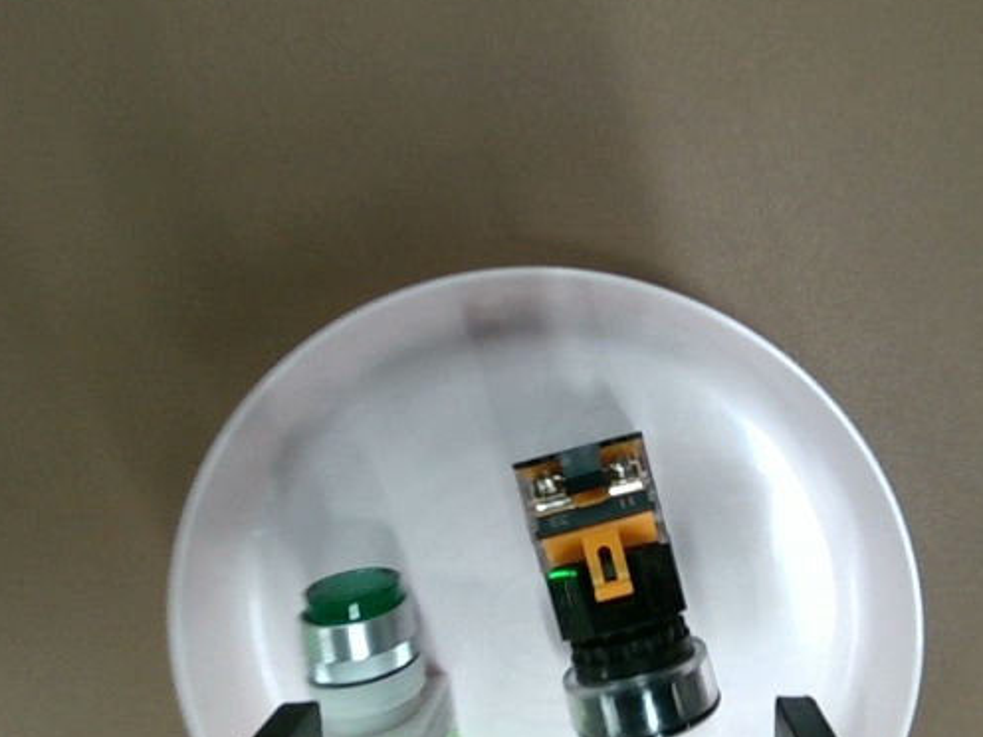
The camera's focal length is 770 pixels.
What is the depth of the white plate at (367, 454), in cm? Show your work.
Real span ≈ 17.9 cm
Opposite edges: (171, 586), (916, 586)
Span in the image = 916 − 171 = 745 px
Depth = focal length × real span ÷ span in the image = 770 × 17.9 ÷ 745 = 18.5 cm
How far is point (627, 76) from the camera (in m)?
0.179
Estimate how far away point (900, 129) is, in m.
0.179
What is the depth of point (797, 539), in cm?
19.0
